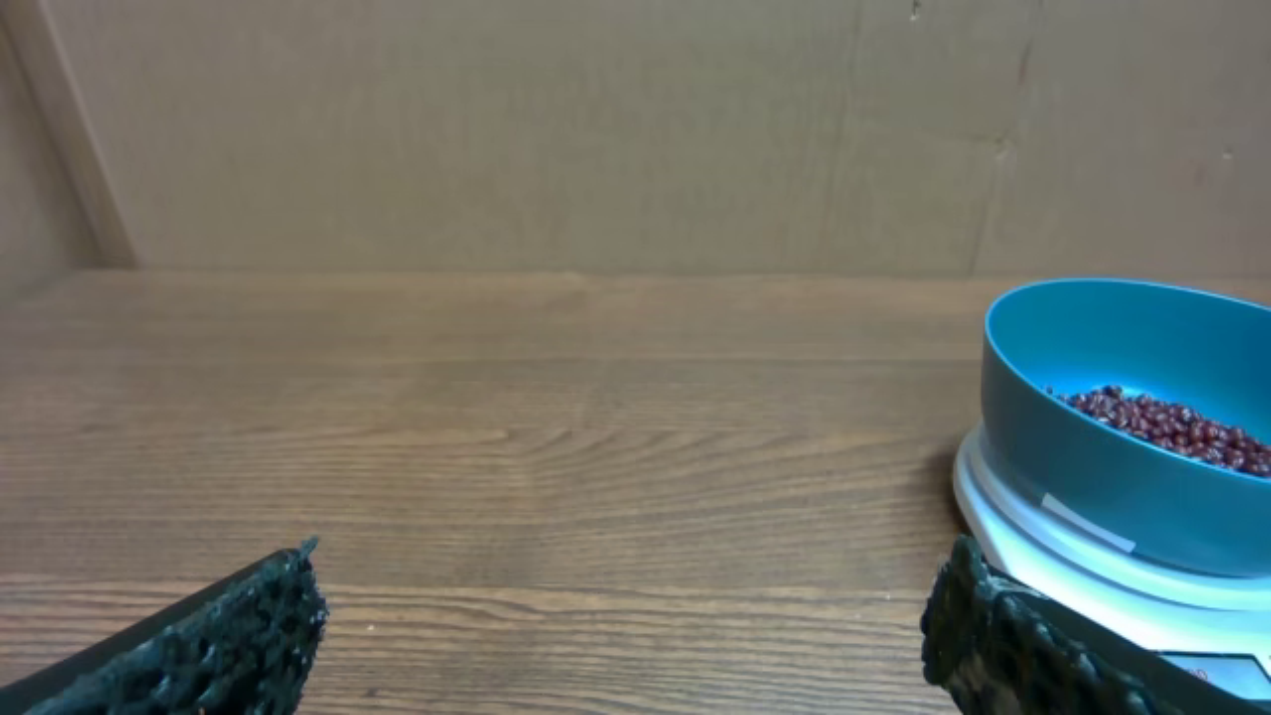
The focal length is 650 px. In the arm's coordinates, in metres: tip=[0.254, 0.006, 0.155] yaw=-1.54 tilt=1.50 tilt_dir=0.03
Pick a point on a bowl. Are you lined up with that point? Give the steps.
Bowl: at (1083, 334)
Going straight down, the gripper lands: below the image
Offset right in the image ≈ 0.247 m
Offset up in the image ≈ 0.245 m
Image right, in the arm's axes = (cos(yaw), sin(yaw)) = (cos(-1.54), sin(-1.54)) = (0.031, -1.000)
Image up, in the arm's axes = (-sin(yaw), cos(yaw)) = (1.000, 0.031)
Move = offset right × image right + offset up × image up = 0.247 × (0.031, -1.000) + 0.245 × (1.000, 0.031) = (0.253, -0.239) m
New position = tip + move = (0.254, 0.006) + (0.253, -0.239) = (0.507, -0.233) m
Length of the move = √(0.253² + (-0.239)²) = 0.348 m
Lined up (within 0.02 m)? 0.348 ≥ 0.02, so no
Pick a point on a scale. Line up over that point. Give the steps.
Scale: at (1194, 616)
Going straight down, the gripper lands: below the image
Offset right in the image ≈ 0.225 m
Offset up in the image ≈ 0.103 m
Image right, in the arm's axes = (cos(yaw), sin(yaw)) = (cos(-1.54), sin(-1.54)) = (0.031, -1.000)
Image up, in the arm's axes = (-sin(yaw), cos(yaw)) = (1.000, 0.031)
Move = offset right × image right + offset up × image up = 0.225 × (0.031, -1.000) + 0.103 × (1.000, 0.031) = (0.110, -0.222) m
New position = tip + move = (0.254, 0.006) + (0.110, -0.222) = (0.364, -0.216) m
Length of the move = √(0.110² + (-0.222)²) = 0.248 m
Lined up already (within 0.02 m)? 0.248 ≥ 0.02, so no
